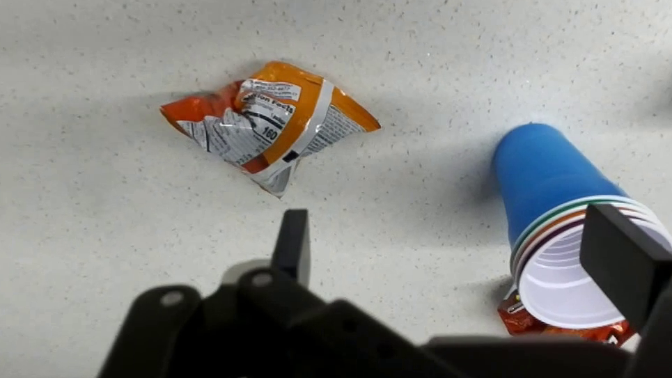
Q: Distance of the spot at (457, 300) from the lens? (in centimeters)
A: 50.0 centimeters.
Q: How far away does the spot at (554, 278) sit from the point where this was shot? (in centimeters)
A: 34.3 centimeters.
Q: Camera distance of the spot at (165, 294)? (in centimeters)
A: 10.9 centimeters.
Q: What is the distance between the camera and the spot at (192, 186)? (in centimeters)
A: 42.9 centimeters.
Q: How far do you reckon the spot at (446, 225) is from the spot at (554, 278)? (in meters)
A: 0.119 meters.
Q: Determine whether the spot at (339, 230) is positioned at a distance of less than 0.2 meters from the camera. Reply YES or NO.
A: NO.
